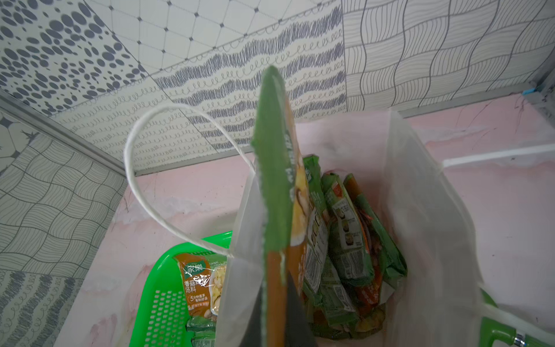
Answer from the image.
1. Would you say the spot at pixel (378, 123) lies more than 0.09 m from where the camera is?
Yes
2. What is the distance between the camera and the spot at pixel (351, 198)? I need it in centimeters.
24.9 cm or so.
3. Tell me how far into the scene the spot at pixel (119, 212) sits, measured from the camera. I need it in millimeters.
641 mm from the camera.
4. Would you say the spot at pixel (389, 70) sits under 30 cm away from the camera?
No
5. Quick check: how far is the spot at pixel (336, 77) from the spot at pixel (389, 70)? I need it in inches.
About 4.2 in.
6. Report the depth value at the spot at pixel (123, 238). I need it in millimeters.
Its depth is about 575 mm.
